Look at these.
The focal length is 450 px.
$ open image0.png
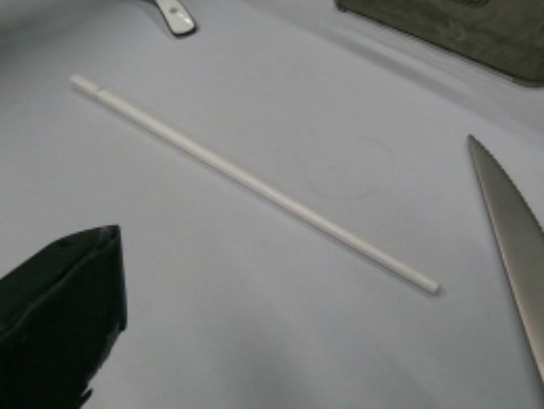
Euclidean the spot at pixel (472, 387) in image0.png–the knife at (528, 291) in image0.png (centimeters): 4
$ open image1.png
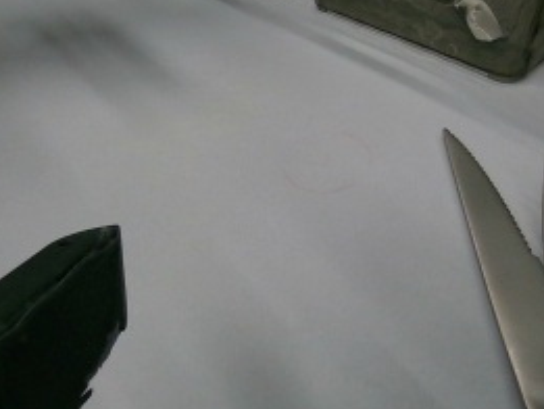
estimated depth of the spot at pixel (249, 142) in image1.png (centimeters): 22
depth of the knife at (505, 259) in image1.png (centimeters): 15
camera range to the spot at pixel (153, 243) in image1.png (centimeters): 20
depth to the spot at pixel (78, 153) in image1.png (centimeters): 25
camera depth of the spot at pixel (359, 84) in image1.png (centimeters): 24
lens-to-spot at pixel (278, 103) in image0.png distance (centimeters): 24
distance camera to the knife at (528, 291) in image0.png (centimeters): 15
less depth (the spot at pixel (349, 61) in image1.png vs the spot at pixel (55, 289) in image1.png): spot at pixel (55, 289) in image1.png
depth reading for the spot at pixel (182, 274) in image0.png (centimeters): 18
